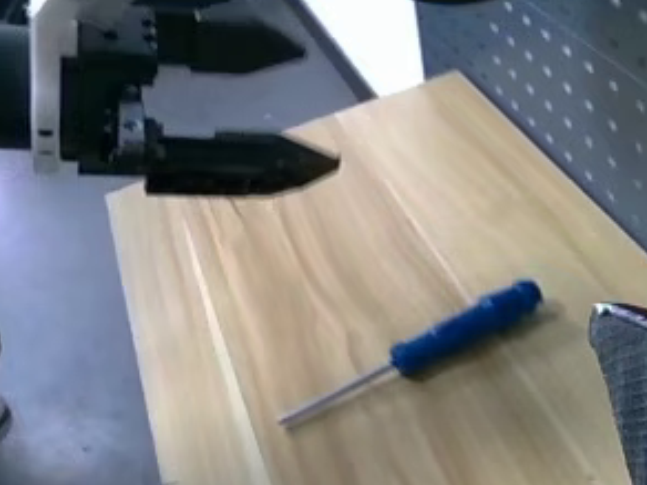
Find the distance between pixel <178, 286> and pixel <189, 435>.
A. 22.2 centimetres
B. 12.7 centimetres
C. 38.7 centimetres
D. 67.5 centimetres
B
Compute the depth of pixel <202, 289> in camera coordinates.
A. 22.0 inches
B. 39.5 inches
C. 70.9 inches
A
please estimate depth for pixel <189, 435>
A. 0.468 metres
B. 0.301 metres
A
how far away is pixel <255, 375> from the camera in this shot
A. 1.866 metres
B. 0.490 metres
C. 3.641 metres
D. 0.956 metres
B
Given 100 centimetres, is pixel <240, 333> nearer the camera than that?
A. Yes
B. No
A
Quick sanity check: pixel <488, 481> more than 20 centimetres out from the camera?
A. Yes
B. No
A
